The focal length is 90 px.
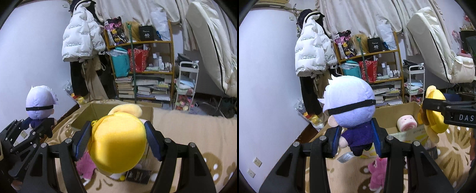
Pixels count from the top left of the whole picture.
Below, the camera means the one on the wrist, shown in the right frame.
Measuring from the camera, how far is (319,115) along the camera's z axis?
40.28 inches

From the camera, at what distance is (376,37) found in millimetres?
895

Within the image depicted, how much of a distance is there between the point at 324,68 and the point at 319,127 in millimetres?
751

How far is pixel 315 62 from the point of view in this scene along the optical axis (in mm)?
656

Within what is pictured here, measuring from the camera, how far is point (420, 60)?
3.147 ft

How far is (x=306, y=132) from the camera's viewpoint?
1044 millimetres

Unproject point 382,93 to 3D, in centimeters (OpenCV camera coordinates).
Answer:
(31.8, -3.7, 108.2)

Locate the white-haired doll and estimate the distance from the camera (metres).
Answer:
[349, 110], 0.092 metres

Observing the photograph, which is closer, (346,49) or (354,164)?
(354,164)

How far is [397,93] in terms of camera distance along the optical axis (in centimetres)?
104.0

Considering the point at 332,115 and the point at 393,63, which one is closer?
the point at 332,115

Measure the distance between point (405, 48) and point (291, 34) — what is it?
1635 millimetres

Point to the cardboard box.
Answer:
[394, 113]

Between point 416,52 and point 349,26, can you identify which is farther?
point 349,26

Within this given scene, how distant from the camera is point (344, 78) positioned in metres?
0.106

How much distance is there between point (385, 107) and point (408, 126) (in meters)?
0.117

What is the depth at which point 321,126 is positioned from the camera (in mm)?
1070

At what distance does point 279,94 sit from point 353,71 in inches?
34.92

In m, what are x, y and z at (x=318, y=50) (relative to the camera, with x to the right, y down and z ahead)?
(-0.329, -0.400, 0.672)

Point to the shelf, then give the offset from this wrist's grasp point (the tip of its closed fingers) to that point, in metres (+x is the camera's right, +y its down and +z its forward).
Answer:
(384,80), offset (0.324, -0.223, 0.855)
